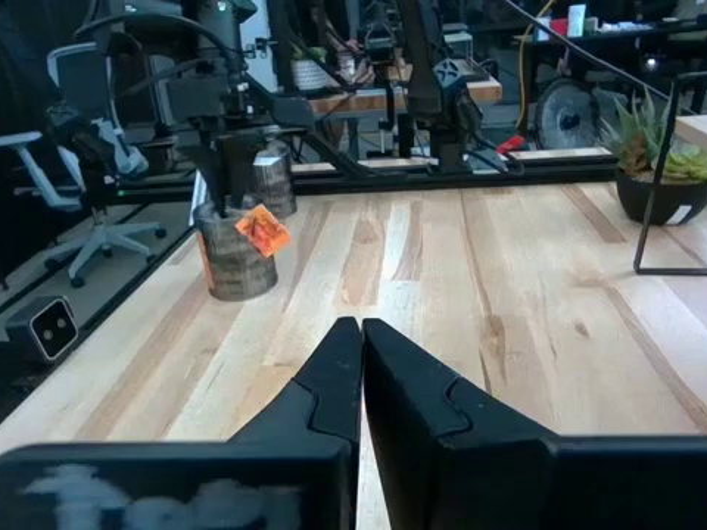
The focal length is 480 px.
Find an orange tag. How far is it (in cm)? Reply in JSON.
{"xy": [264, 230], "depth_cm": 50.4}
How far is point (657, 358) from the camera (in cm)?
35.1
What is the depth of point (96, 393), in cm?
38.7
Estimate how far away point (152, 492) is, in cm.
3.4
